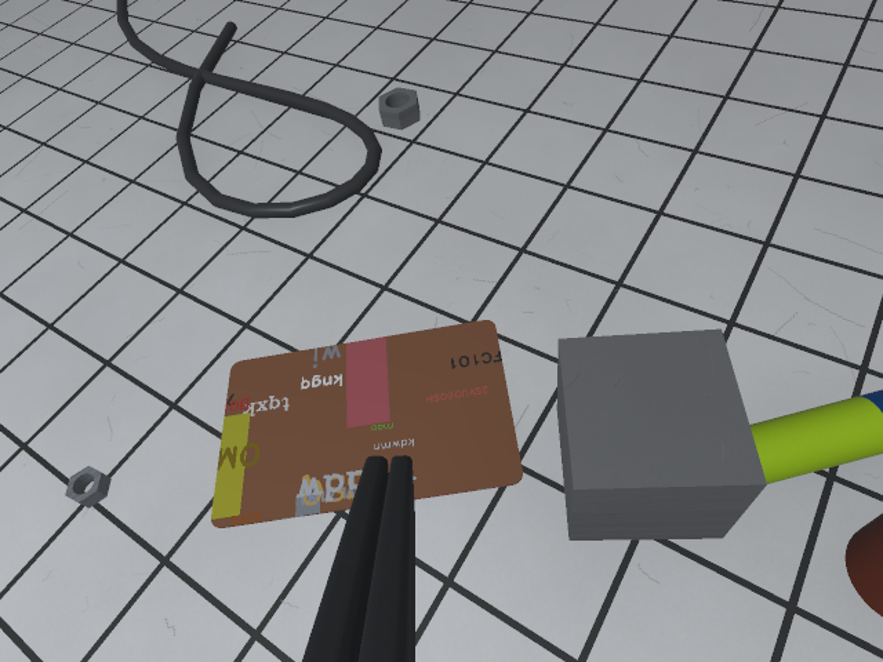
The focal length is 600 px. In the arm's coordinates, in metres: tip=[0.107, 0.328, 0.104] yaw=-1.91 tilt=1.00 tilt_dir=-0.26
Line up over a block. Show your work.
Block: pixel (653, 437)
Going straight down, the gripper lands at: (442, 567)
Gap right in the image ≈ 0.049 m
Gap up in the image ≈ 0.014 m
Image right, in the arm's axes = (cos(yaw), sin(yaw)) = (cos(-1.91), sin(-1.91)) = (-0.333, -0.943)
Image up, in the arm's axes = (-sin(yaw), cos(yaw)) = (0.943, -0.333)
Move = gap right × image right + gap up × image up = 0.049 × (-0.333, -0.943) + 0.014 × (0.943, -0.333) = (-0.003, -0.051) m
New position = tip + move = (0.107, 0.328) + (-0.003, -0.051) = (0.104, 0.277) m
Length of the move = √((-0.003)² + (-0.051)²) = 0.051 m
Lined up before the move (within 0.02 m)? 0.051 ≥ 0.02, so no
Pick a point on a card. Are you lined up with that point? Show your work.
Card: pixel (360, 411)
Going straight down, the gripper lands at: (442, 567)
Gap right in the image ≈ -0.023 m
Gap up in the image ≈ 0.045 m
Image right, in the arm's axes = (cos(yaw), sin(yaw)) = (cos(-1.91), sin(-1.91)) = (-0.333, -0.943)
Image up, in the arm's axes = (-sin(yaw), cos(yaw)) = (0.943, -0.333)
Move = gap right × image right + gap up × image up = -0.023 × (-0.333, -0.943) + 0.045 × (0.943, -0.333) = (0.050, 0.007) m
New position = tip + move = (0.107, 0.328) + (0.050, 0.007) = (0.157, 0.335) m
Length of the move = √(0.050² + 0.007²) = 0.050 m
Lined up (within 0.02 m)? 0.050 ≥ 0.02, so no
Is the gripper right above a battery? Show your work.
Battery: pixel (820, 437)
Going straight down, the gripper lands at: (442, 567)
Gap right in the image ≈ 0.090 m
Gap up in the image ≈ 0.020 m
Image right, in the arm's axes = (cos(yaw), sin(yaw)) = (cos(-1.91), sin(-1.91)) = (-0.333, -0.943)
Image up, in the arm's axes = (-sin(yaw), cos(yaw)) = (0.943, -0.333)
Move = gap right × image right + gap up × image up = 0.090 × (-0.333, -0.943) + 0.020 × (0.943, -0.333) = (-0.011, -0.092) m
New position = tip + move = (0.107, 0.328) + (-0.011, -0.092) = (0.096, 0.236) m
Length of the move = √((-0.011)² + (-0.092)²) = 0.093 m
Lined up (within 0.02 m)? 0.093 ≥ 0.02, so no
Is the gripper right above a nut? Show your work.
Nut: pixel (82, 483)
Going straight down, the gripper lands at: (442, 567)
Gap right in the image ≈ -0.105 m
Gap up in the image ≈ 0.028 m
Image right, in the arm's axes = (cos(yaw), sin(yaw)) = (cos(-1.91), sin(-1.91)) = (-0.333, -0.943)
Image up, in the arm's axes = (-sin(yaw), cos(yaw)) = (0.943, -0.333)
Move = gap right × image right + gap up × image up = -0.105 × (-0.333, -0.943) + 0.028 × (0.943, -0.333) = (0.061, 0.090) m
New position = tip + move = (0.107, 0.328) + (0.061, 0.090) = (0.168, 0.418) m
Length of the move = √(0.061² + 0.090²) = 0.109 m
Lined up (within 0.02 m)? 0.109 ≥ 0.02, so no
